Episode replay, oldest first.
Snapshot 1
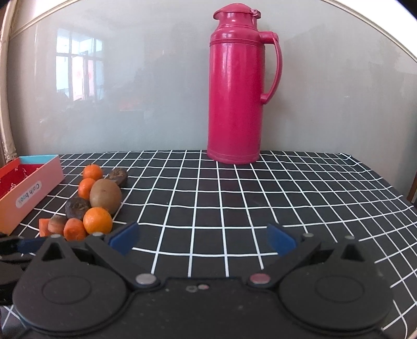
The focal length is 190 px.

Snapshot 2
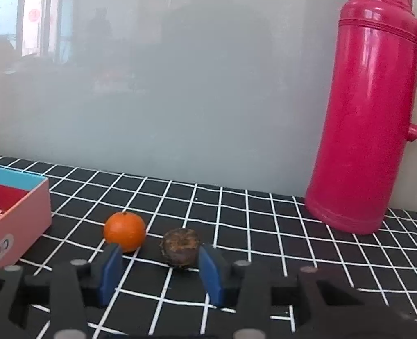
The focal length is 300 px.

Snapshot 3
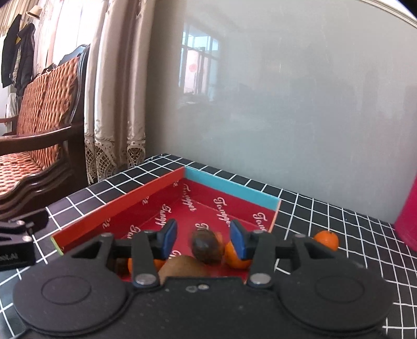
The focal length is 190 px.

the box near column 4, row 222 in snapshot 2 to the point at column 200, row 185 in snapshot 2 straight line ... 11.9 inches
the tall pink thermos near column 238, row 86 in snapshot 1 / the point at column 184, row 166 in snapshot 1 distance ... 8.3 inches
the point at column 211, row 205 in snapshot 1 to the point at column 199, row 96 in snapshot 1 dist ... 12.8 inches
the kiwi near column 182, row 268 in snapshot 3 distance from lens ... 6.0 inches
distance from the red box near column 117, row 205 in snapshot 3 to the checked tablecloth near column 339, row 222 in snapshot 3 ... 15.6 inches
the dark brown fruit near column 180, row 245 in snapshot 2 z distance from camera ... 11.3 inches
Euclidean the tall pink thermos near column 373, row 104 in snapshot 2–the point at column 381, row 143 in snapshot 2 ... 2.1 inches
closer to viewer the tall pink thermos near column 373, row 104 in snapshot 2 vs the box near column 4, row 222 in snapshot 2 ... The box
